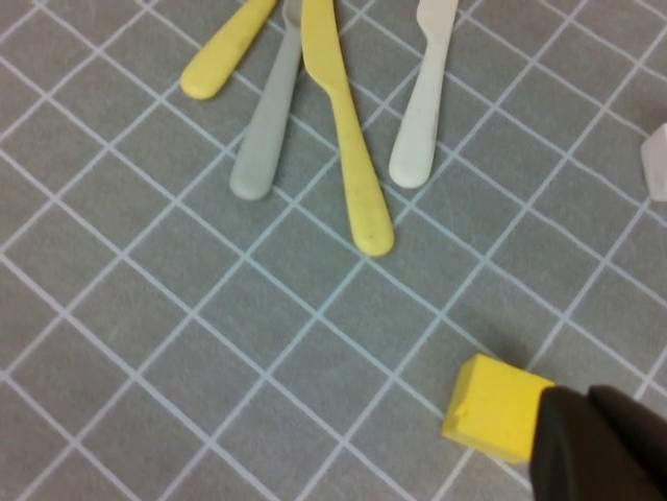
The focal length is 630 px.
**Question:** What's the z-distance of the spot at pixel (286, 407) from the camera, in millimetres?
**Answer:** It's about 302 mm away.

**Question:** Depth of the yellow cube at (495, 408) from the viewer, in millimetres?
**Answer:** Somewhere near 273 mm.

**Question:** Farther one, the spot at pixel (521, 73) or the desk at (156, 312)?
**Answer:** It would be the spot at pixel (521, 73).

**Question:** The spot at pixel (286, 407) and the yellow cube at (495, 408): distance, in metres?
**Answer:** I get 0.097 m.

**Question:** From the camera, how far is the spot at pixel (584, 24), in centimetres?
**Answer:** Roughly 37.9 cm.

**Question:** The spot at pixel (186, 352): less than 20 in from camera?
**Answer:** yes

